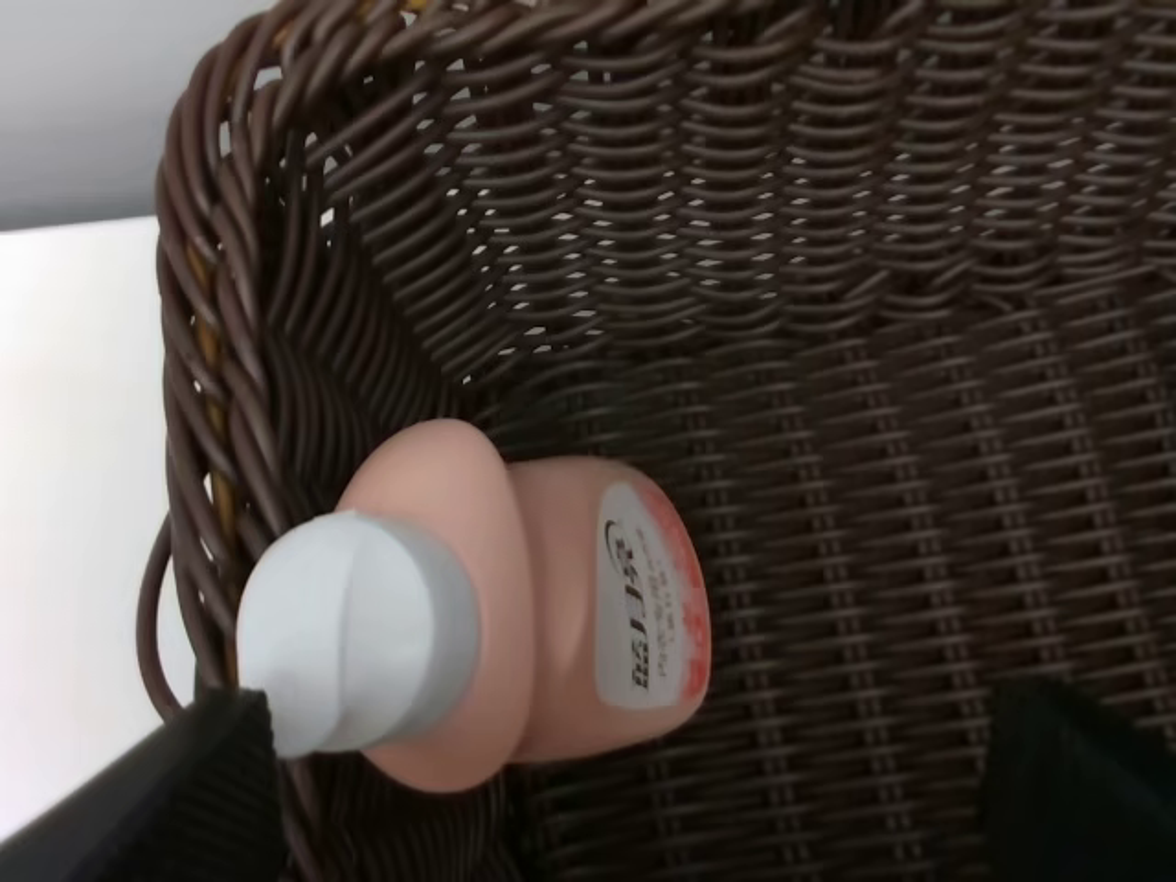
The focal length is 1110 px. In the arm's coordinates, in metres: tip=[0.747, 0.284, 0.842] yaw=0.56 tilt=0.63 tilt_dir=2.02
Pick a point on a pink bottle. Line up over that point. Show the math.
Pink bottle: at (552, 634)
Going straight down, the gripper lands at: (592, 714)
Error right in the image ≈ -0.006 m
Error up in the image ≈ 0.012 m
Image right, in the arm's axes = (cos(yaw), sin(yaw)) = (cos(0.56), sin(0.56)) = (0.847, 0.531)
Image up, in the arm's axes = (-sin(yaw), cos(yaw)) = (-0.531, 0.847)
Move = error right · image right + error up · image up = -0.006 · (0.847, 0.531) + 0.012 · (-0.531, 0.847) = (-0.011, 0.007) m
New position = tip + move = (0.747, 0.284) + (-0.011, 0.007) = (0.736, 0.291) m
Length of the move = √((-0.011)² + 0.007²) = 0.013 m
Lined up before moving (within 0.02 m)? 0.013 < 0.02, so yes
